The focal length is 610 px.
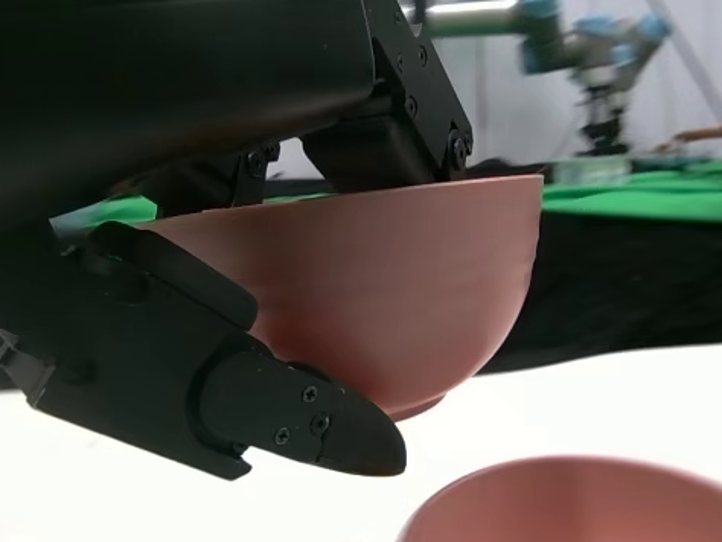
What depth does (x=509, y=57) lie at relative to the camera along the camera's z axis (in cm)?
182.3

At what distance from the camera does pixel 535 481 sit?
0.711 ft

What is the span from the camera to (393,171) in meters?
0.128

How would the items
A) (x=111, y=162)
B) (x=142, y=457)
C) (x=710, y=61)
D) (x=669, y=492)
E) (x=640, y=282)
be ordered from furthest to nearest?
(x=710, y=61)
(x=640, y=282)
(x=142, y=457)
(x=669, y=492)
(x=111, y=162)

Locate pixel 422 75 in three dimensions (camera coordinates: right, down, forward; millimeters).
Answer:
(13, -40, 121)

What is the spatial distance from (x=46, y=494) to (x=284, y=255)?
0.295 m

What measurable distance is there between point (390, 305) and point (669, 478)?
5.28 inches

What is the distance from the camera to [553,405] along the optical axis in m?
0.408

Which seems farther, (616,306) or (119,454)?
(616,306)

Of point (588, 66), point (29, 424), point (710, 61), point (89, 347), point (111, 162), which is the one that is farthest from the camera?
point (710, 61)

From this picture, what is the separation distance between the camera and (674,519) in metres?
0.199

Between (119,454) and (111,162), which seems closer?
(111,162)

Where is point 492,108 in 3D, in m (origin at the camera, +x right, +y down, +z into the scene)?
(0.413, -0.508, 1.861)

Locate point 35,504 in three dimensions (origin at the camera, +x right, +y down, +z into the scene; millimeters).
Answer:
(-175, 126, 333)

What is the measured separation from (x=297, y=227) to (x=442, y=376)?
0.172 ft

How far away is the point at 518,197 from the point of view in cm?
13.8

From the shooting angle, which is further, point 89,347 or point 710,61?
point 710,61

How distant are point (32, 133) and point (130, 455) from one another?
36.4cm

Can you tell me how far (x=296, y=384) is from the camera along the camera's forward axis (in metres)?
0.112

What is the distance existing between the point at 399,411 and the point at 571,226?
2.422 feet

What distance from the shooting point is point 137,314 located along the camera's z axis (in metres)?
0.090

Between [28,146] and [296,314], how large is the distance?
78mm

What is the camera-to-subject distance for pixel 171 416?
0.097m
